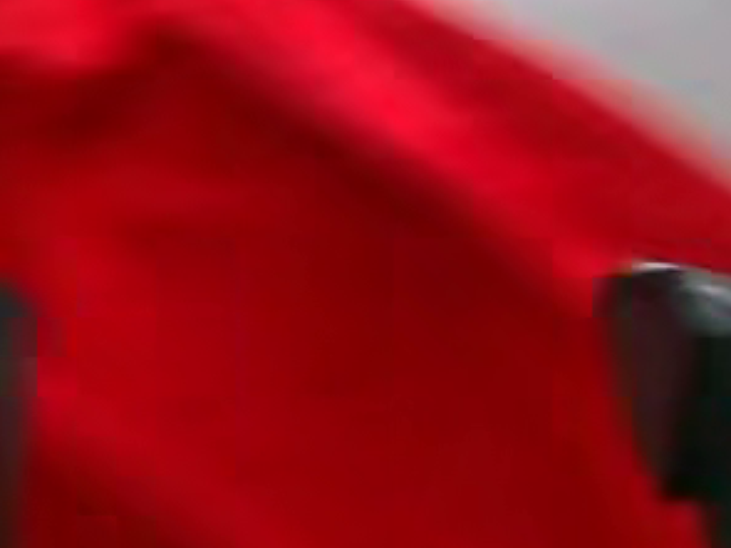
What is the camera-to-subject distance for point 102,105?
18.8 centimetres

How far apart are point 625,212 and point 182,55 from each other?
90mm

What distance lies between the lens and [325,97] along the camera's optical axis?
18.5 cm

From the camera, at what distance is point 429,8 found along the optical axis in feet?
0.66

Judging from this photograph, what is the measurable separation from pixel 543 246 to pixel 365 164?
0.04m

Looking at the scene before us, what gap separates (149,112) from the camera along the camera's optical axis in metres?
0.19

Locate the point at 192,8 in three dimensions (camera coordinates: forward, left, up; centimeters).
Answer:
(19.9, 3.7, 5.6)

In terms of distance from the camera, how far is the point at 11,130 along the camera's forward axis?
0.605ft

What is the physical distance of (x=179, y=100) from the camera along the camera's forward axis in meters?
0.19

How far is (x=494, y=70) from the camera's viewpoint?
193mm

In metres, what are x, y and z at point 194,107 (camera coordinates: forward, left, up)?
(0.188, 0.034, 0.033)

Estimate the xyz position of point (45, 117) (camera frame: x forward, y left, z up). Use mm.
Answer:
(186, 64, 31)

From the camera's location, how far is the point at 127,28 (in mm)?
198

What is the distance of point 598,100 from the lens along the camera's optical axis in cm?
18.8
